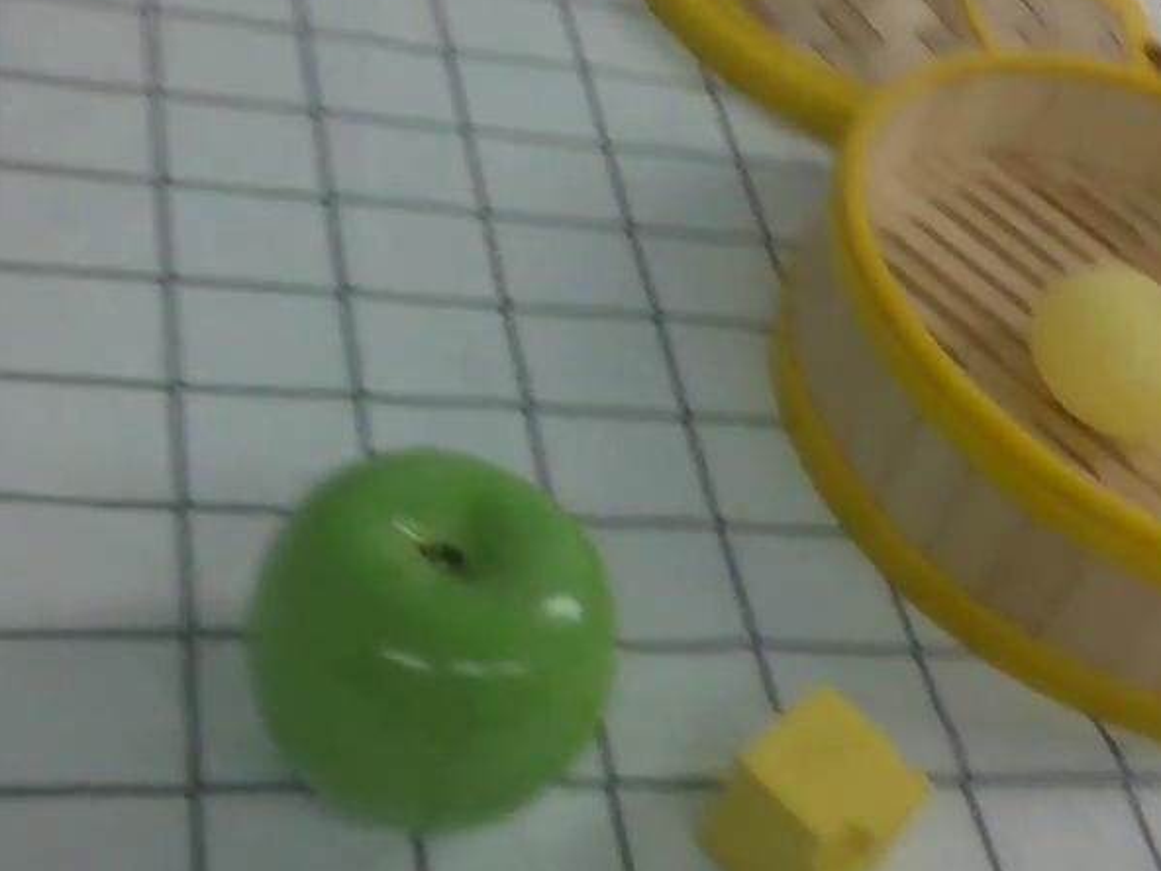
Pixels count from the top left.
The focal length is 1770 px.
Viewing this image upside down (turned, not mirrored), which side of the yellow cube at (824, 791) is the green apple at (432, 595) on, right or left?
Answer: right
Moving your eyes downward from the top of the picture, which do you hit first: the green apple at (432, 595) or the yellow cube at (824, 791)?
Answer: the green apple
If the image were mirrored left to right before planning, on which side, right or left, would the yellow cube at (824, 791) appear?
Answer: left
